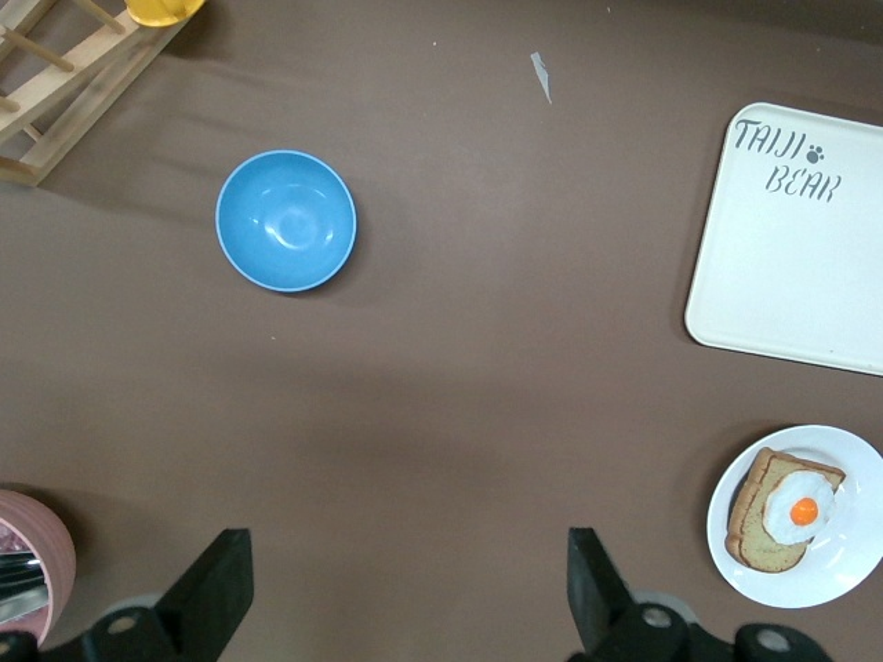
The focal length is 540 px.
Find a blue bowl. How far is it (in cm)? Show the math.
Position in the image: (286, 222)
Endpoints: (286, 151), (286, 293)
Size in pixels = 293 - 151 = 142 px
True size ≈ 13.7 cm
Distance = focal length · true size / size in pixels = 540 · 13.7 / 142 = 52.1 cm
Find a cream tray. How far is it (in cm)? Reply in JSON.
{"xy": [794, 276], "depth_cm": 59.2}
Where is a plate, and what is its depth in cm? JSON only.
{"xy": [842, 571], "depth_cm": 61.6}
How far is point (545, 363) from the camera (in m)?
0.59
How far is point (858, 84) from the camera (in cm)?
56.8
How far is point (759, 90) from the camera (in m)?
0.56
